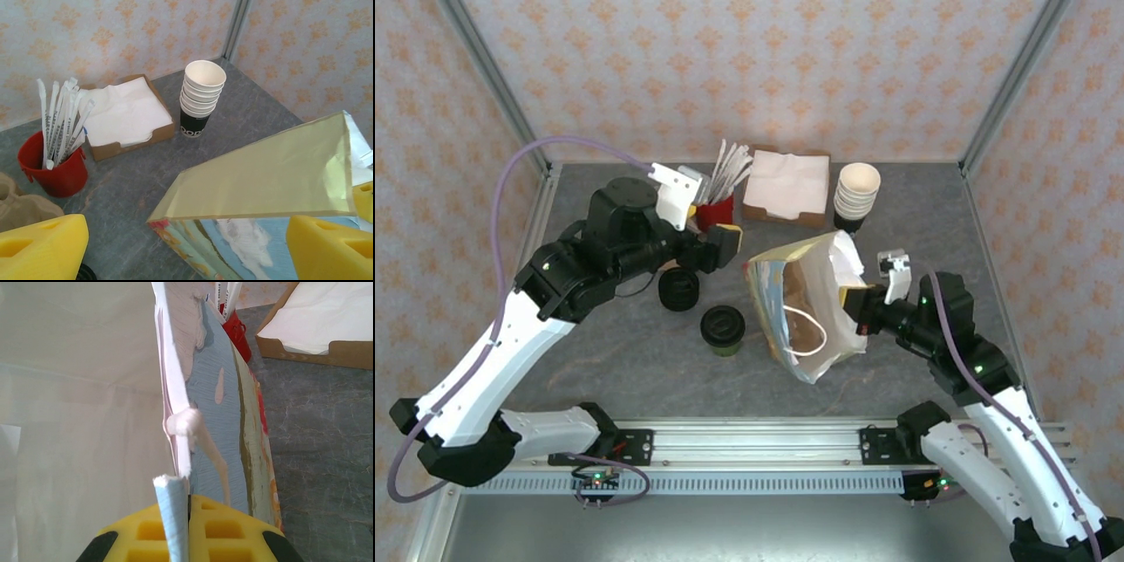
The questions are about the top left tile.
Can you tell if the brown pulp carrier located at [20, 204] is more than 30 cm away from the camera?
Yes.

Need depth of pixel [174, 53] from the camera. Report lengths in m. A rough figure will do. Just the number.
0.77

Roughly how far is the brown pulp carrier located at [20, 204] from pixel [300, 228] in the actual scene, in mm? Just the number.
422

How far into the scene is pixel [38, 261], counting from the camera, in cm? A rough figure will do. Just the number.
6

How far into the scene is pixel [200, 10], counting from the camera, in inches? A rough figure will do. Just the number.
28

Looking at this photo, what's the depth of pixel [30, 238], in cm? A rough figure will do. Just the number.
7

